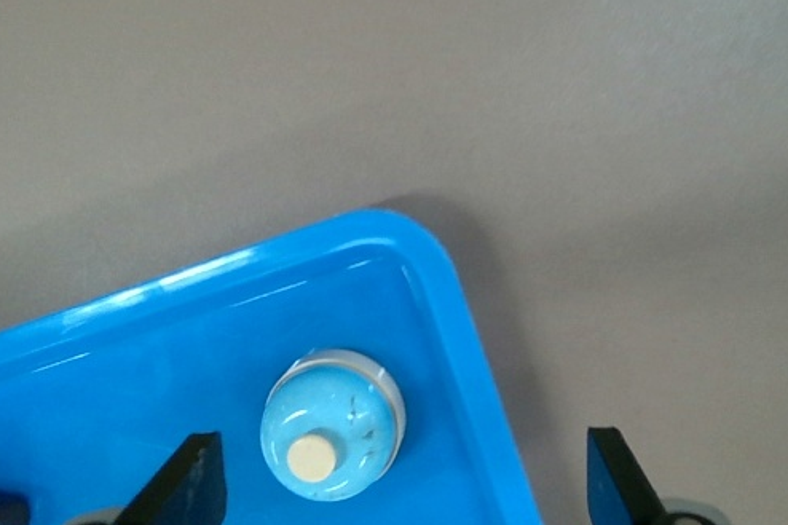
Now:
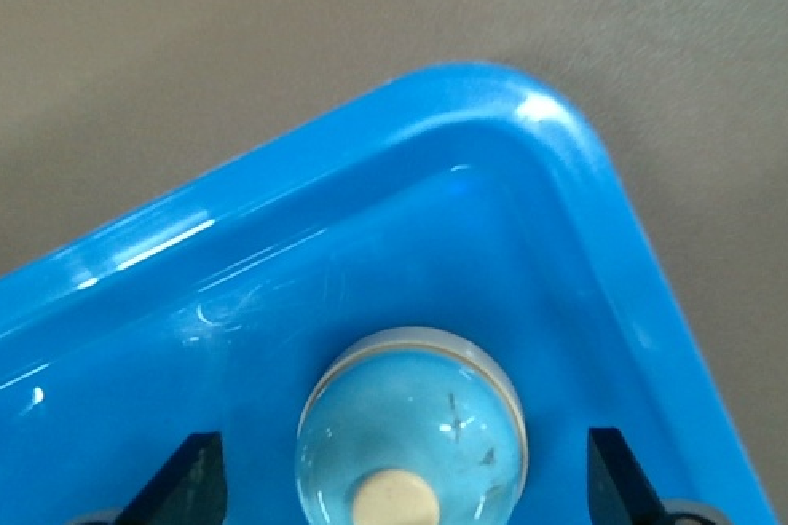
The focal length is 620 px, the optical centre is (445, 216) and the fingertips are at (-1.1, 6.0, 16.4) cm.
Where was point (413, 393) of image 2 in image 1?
[331, 393]
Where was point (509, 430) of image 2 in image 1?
[387, 420]
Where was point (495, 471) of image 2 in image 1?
[372, 442]
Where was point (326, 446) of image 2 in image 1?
[279, 417]
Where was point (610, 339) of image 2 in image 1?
[452, 378]
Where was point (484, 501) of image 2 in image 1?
[365, 458]
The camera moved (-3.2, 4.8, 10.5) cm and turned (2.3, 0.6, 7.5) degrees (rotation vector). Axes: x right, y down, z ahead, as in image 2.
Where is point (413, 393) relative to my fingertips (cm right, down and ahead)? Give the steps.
In image 1: (331, 393)
Lens distortion: small
Corrected for the turn = (331, 393) rotated by (-2.3, -0.6, -7.5) degrees = (349, 435)
Disparity in x = 349 − 413 = -64 px
Pixels from centre = 349 − 445 = -96 px
Depth = (focal length × move right − pixels from centre × move ahead) ÷ disparity = (620 × (-3.2) − (-96) × 10.5) ÷ (-64) = (-1984 − (-1008)) ÷ (-64) = -976 ÷ (-64) = 15.2 cm
Right of the camera = (x − centre x) × depth ÷ focal length = (413 − 445) × 15.2 ÷ 620 = -0.8 cm
Down from the camera = (y − centre y) × depth ÷ focal length = (393 − 216) × 15.2 ÷ 620 = 4.3 cm
Offset = (right, down, depth) − fingertips = (-0.8, 4.3, 15.2) − (-1.1, 6.0, 16.4) = (0.3, -1.7, -1.2) cm
Between the fingers? maybe
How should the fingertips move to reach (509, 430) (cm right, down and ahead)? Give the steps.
In image 1: (387, 420)
Lens distortion: small
Corrected for the turn = (387, 420) rotated by (-2.3, -0.6, -7.5) degrees = (409, 454)
Disparity in x = 409 − 509 = -100 px
Pixels from centre = 409 − 445 = -36 px
Depth = (focal length × move right − pixels from centre × move ahead) ÷ disparity = (620 × (-3.2) − (-36) × 10.5) ÷ (-100) = (-1984 − (-378)) ÷ (-100) = -1606 ÷ (-100) = 16.1 cm
Right of the camera = (x − centre x) × depth ÷ focal length = (509 − 445) × 16.1 ÷ 620 = 1.7 cm
Down from the camera = (y − centre y) × depth ÷ focal length = (430 − 216) × 16.1 ÷ 620 = 5.6 cm
Offset = (right, down, depth) − fingertips = (1.7, 5.6, 16.1) − (-1.1, 6.0, 16.4) = (2.8, -0.4, -0.3) cm
Between the fingers? maybe
